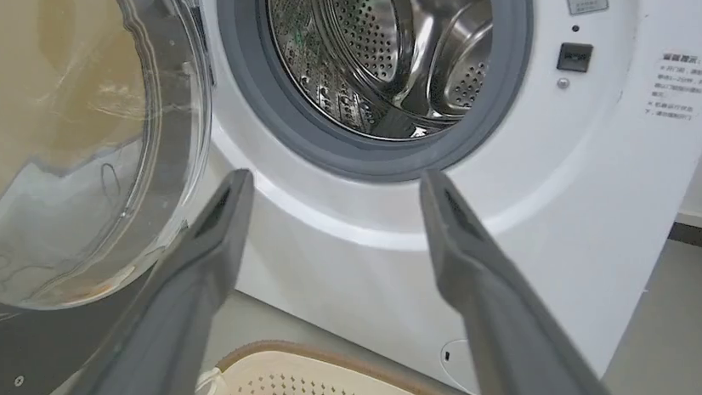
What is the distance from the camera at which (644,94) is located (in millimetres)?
301

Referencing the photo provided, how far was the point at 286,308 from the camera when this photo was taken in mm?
684

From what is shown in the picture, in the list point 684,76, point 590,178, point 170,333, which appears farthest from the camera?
point 590,178

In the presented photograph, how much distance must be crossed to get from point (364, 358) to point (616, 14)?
0.534 m

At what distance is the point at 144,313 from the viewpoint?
0.070 m

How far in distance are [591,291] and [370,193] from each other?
0.780 ft

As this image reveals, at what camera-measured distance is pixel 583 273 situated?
40.4 cm

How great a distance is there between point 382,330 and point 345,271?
105 mm

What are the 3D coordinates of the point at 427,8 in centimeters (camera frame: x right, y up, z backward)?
(13.4, 33.1, -70.8)

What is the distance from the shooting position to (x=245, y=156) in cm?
56.0

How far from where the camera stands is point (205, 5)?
1.515ft

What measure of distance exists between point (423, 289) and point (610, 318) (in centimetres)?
18.7

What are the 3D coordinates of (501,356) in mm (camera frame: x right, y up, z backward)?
(24, -25, -70)

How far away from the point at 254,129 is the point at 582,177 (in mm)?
368

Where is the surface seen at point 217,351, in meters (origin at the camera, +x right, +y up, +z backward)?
(-0.207, -0.238, -0.665)

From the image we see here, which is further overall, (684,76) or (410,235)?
(410,235)

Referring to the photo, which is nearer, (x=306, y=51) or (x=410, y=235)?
(x=410, y=235)

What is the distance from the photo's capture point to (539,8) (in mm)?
317

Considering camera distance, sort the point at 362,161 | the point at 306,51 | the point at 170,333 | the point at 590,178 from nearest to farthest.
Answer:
the point at 170,333, the point at 590,178, the point at 362,161, the point at 306,51

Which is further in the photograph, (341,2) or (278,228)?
(341,2)

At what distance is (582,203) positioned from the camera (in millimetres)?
367

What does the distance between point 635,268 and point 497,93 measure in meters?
0.194

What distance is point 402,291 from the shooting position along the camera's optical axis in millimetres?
534
